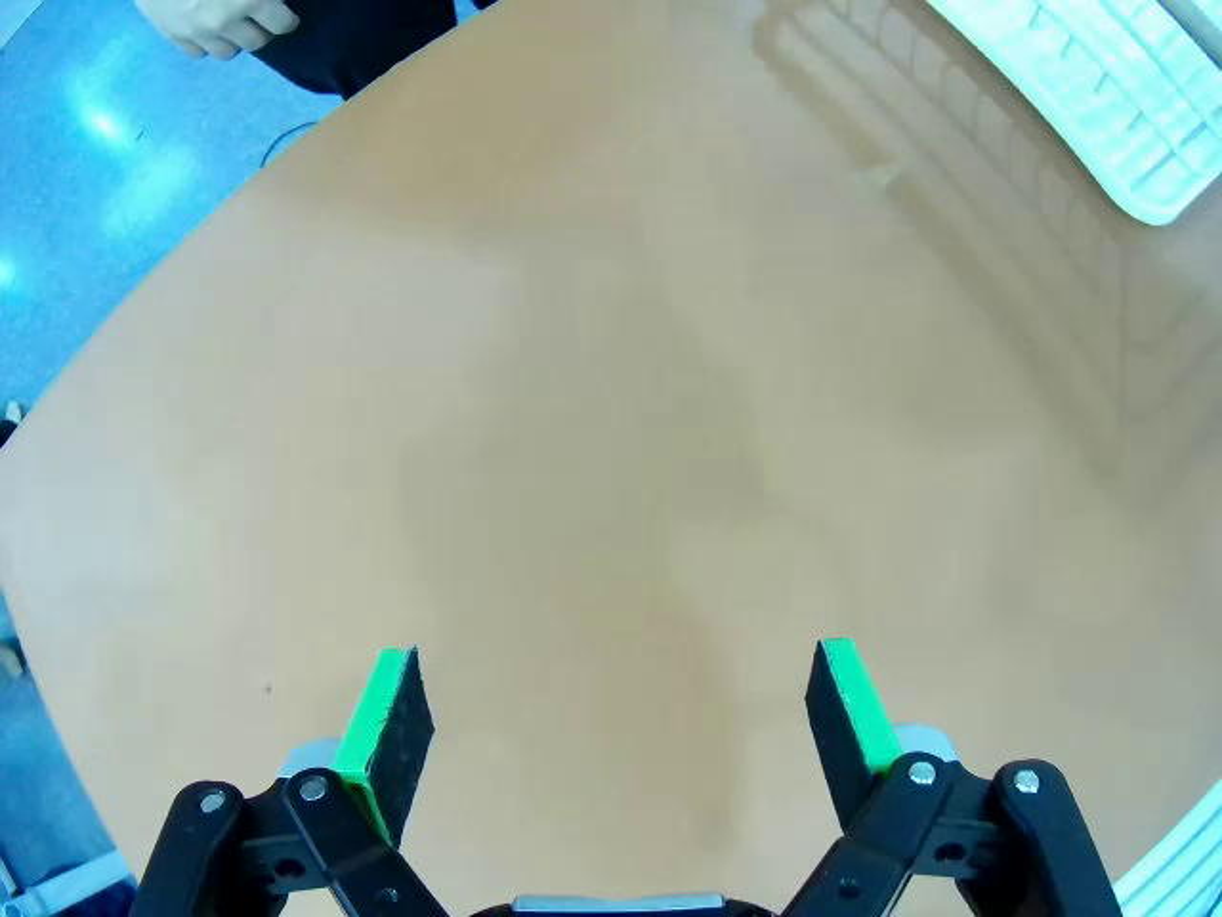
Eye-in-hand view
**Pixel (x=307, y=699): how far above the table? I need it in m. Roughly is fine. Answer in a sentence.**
Relative to the table, the height of pixel (x=307, y=699) is 0.00 m.

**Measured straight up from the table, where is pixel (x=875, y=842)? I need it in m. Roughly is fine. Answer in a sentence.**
Pixel (x=875, y=842) is 0.21 m above the table.

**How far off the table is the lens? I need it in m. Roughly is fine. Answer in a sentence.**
The lens's height over the table is 0.29 m.

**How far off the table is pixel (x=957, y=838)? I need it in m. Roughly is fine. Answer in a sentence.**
Measured up from the table, pixel (x=957, y=838) is at 0.20 m.

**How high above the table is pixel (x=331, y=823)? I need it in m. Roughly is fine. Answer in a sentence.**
Measured up from the table, pixel (x=331, y=823) is at 0.21 m.

